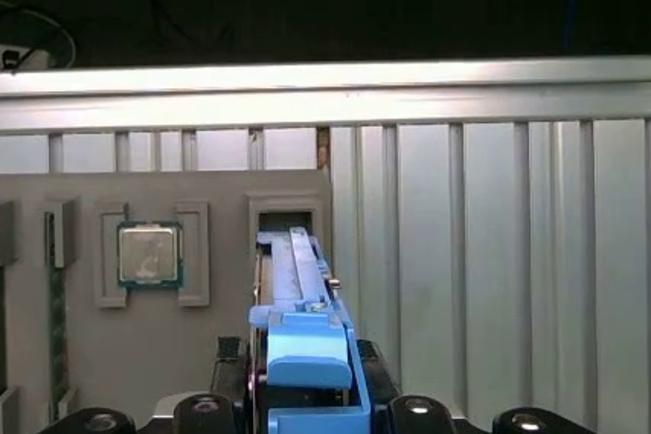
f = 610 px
If the gripper fingers can only open to 2 cm, is the processor chip too wide to fit between them? Yes
In which horizontal direction must the processor chip be translated to be centred in the frame? Right
